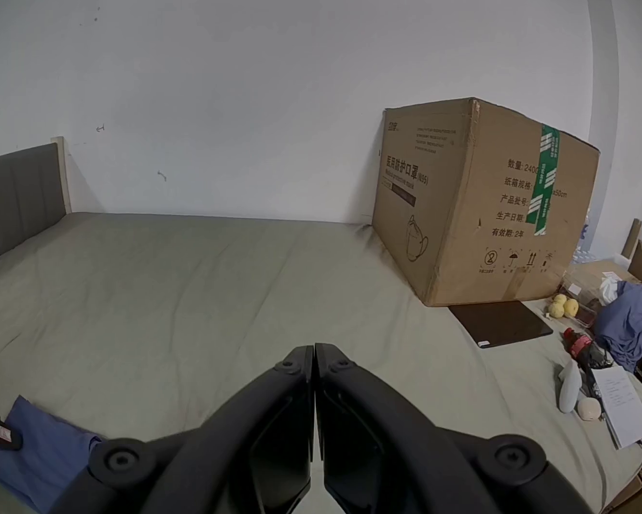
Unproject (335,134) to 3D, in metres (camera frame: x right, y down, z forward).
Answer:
(0.059, -0.481, 1.008)

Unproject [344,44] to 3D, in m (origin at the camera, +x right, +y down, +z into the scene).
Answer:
(0.093, -0.814, 0.839)

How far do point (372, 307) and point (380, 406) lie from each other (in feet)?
1.885

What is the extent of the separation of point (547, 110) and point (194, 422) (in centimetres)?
184.3

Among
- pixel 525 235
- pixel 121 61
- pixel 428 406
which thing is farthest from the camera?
pixel 121 61

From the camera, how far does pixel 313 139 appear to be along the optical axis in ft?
3.311

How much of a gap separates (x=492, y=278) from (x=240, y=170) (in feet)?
3.160

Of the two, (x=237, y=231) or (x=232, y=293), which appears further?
(x=237, y=231)

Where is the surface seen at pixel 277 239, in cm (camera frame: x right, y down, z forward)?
(-14.7, -5.7, 92.2)

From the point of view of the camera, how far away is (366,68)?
89.2 cm

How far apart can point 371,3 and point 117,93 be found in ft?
3.726

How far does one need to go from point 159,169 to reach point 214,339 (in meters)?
0.873

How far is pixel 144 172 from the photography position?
3.232 ft

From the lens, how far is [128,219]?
0.959 metres

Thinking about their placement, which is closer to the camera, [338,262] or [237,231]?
[338,262]

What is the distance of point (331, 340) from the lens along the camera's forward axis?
518mm

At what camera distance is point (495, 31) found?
802mm

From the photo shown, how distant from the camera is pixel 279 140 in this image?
99.9cm

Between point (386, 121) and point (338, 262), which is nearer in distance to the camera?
point (338, 262)

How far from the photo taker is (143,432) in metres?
0.284

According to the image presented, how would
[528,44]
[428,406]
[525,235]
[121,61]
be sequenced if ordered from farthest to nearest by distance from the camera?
[528,44] → [121,61] → [525,235] → [428,406]

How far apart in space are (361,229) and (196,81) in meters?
0.899

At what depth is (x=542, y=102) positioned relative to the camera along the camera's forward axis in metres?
0.972
